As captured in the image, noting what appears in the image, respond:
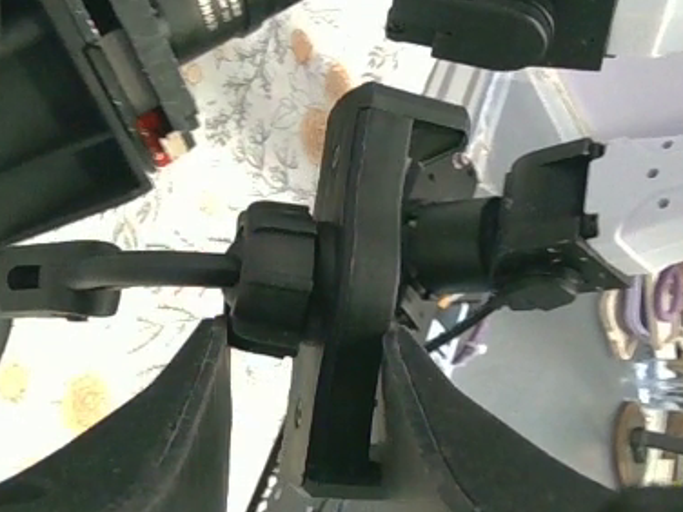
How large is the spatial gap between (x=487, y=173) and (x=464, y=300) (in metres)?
0.12

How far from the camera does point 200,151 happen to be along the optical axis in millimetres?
403

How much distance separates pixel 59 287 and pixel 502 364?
50.5 cm

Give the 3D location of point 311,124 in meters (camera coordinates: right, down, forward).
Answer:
(-0.019, -0.080, 0.475)

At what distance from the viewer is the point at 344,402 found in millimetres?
136

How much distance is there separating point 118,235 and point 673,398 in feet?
2.38

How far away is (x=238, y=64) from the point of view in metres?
0.43

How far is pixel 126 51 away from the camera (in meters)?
0.23

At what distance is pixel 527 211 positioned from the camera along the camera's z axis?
45.2 centimetres

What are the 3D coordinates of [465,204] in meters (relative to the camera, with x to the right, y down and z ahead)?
(0.080, -0.033, 0.505)

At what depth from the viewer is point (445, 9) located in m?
0.25

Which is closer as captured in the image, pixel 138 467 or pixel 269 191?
pixel 138 467

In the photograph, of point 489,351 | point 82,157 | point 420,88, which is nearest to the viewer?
point 82,157

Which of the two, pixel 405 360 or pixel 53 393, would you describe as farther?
pixel 53 393

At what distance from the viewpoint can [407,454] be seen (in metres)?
0.09

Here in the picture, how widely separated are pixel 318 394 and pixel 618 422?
2.503 ft

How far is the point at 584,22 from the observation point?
0.850 ft

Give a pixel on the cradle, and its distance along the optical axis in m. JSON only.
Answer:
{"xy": [358, 244], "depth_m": 0.140}
